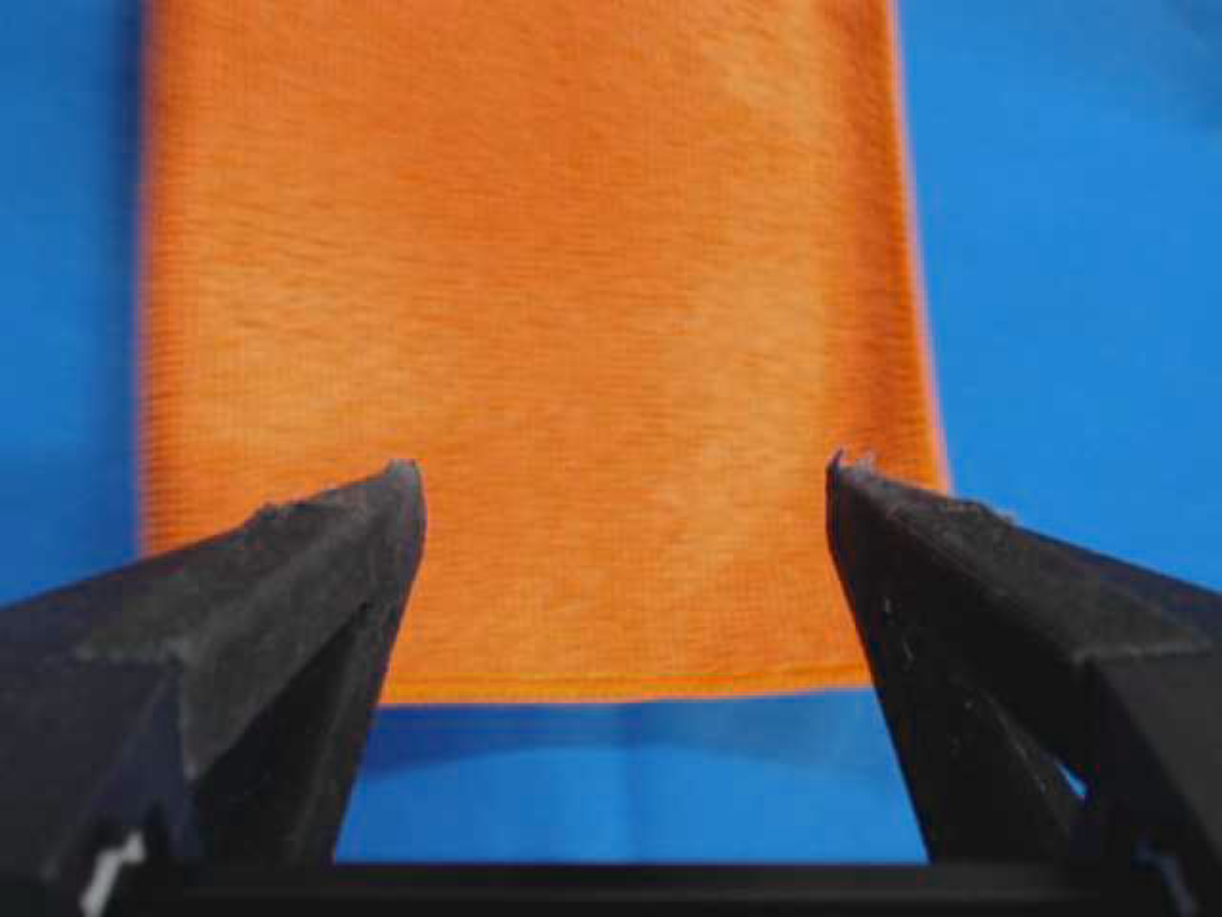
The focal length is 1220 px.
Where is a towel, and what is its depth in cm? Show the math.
Pixel: (537, 325)
Edges: (144, 351), (923, 351)
Size in pixels = 923 − 144 = 779 px
Actual size ≈ 15.5 cm
Distance from the camera = focal length × actual size / size in pixels = 1220 × 15.5 / 779 = 24.3 cm
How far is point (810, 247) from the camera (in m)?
0.254
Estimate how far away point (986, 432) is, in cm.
26.1
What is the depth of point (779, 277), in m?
0.251
